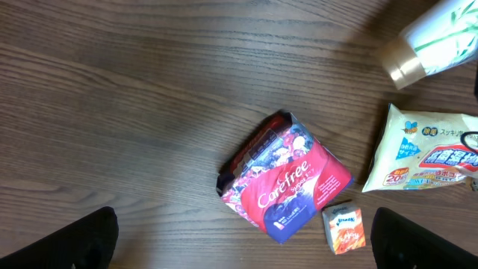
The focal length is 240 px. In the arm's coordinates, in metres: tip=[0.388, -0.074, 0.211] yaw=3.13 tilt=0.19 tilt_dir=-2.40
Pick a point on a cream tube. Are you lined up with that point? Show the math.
Cream tube: pixel (434, 45)
Where the gripper would land: (214, 106)
Offset right in the picture ≈ 0.201 m
Offset up in the picture ≈ 0.073 m
Picture right, in the arm's axes = (cos(yaw), sin(yaw)) = (cos(3.13), sin(3.13)) = (-1.000, 0.012)
Picture up, in the arm's axes = (-sin(yaw), cos(yaw)) = (-0.012, -1.000)
Move = offset right * picture right + offset up * picture up = 0.201 * (-1.000, 0.012) + 0.073 * (-0.012, -1.000) = (-0.202, -0.071) m
New position = tip + move = (0.388, -0.074) + (-0.202, -0.071) = (0.186, -0.145) m
Distance to move = sqrt((-0.202)^2 + (-0.071)^2) = 0.214 m
Lined up (within 0.02 m)? 0.214 >= 0.02, so no
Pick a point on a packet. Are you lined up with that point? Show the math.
Packet: pixel (282, 178)
Where the gripper would land: (214, 106)
Offset right in the picture ≈ 0.074 m
Offset up in the picture ≈ -0.072 m
Picture right, in the arm's axes = (cos(yaw), sin(yaw)) = (cos(3.13), sin(3.13)) = (-1.000, 0.012)
Picture up, in the arm's axes = (-sin(yaw), cos(yaw)) = (-0.012, -1.000)
Move = offset right * picture right + offset up * picture up = 0.074 * (-1.000, 0.012) + (-0.072) * (-0.012, -1.000) = (-0.073, 0.073) m
New position = tip + move = (0.388, -0.074) + (-0.073, 0.073) = (0.315, -0.001) m
Distance to move = sqrt((-0.073)^2 + 0.073^2) = 0.103 m
Lined up (within 0.02 m)? 0.103 >= 0.02, so no
